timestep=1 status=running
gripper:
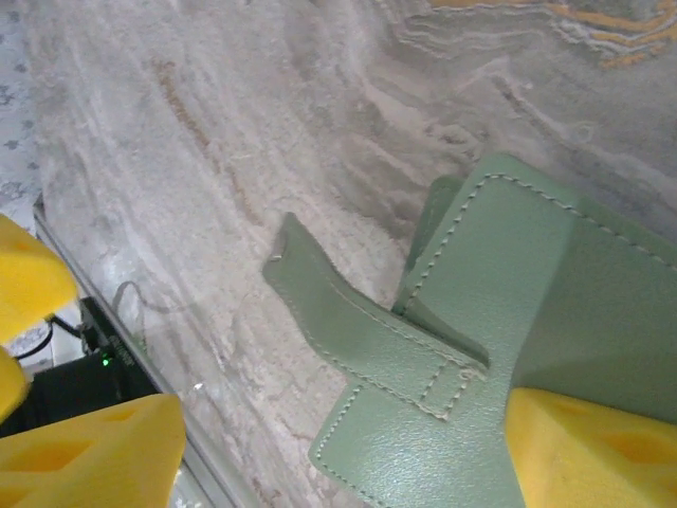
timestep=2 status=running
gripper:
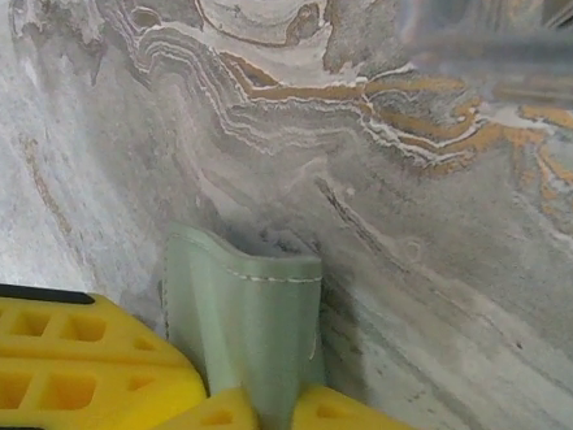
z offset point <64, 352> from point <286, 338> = 1.0 inches
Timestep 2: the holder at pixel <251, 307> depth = 3.4 inches
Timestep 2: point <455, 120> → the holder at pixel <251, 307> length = 1.8 inches
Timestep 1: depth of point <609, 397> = 3.2 inches
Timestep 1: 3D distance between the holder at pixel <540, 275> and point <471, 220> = 0.7 inches
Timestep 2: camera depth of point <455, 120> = 3.3 inches
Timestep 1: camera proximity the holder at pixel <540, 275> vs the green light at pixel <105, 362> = the holder
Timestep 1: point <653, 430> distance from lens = 2.8 inches
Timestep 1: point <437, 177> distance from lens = 4.7 inches
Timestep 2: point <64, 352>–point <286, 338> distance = 2.2 inches
